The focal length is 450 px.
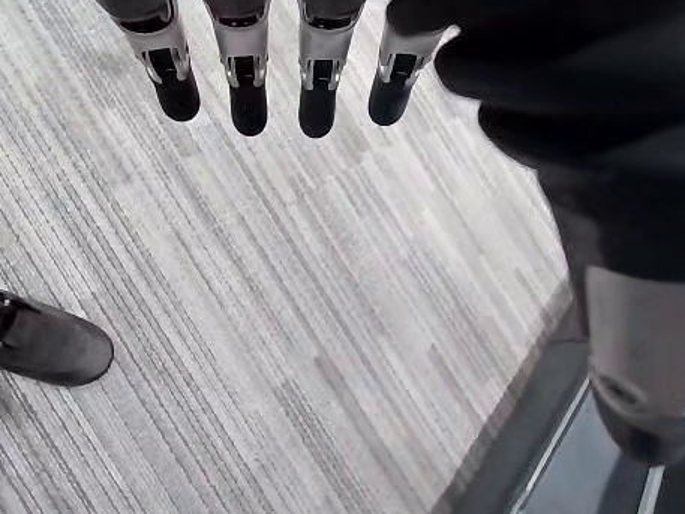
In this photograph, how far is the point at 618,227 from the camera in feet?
0.247

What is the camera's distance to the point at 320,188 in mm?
697

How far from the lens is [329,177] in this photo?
0.714 metres

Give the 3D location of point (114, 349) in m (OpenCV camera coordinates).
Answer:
(-0.243, 0.099, 0.477)

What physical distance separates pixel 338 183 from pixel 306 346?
0.264 meters

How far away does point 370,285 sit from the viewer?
0.701 meters

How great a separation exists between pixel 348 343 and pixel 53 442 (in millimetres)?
364

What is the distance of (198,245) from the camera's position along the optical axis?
56.0 centimetres

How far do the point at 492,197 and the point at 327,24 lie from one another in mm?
890

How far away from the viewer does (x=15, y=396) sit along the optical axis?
419mm

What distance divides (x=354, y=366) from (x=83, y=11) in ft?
1.935

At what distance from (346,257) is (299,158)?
0.167 meters

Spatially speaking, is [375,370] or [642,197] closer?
[642,197]

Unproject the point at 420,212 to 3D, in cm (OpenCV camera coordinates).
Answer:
(13.6, -7.9, 81.7)

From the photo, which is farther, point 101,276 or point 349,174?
point 349,174

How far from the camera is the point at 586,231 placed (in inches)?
3.16

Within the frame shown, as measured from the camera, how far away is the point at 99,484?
1.437 ft

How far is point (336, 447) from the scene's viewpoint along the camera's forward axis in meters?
0.590

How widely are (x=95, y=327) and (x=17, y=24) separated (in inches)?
14.84

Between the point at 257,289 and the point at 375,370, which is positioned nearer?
the point at 257,289

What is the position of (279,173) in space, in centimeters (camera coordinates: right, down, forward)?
(-9.2, -12.3, 66.3)

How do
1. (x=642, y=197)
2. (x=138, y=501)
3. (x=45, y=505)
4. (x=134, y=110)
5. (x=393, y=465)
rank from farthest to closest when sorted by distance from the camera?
(x=393, y=465)
(x=134, y=110)
(x=138, y=501)
(x=45, y=505)
(x=642, y=197)

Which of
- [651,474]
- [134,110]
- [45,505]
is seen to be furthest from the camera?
[651,474]
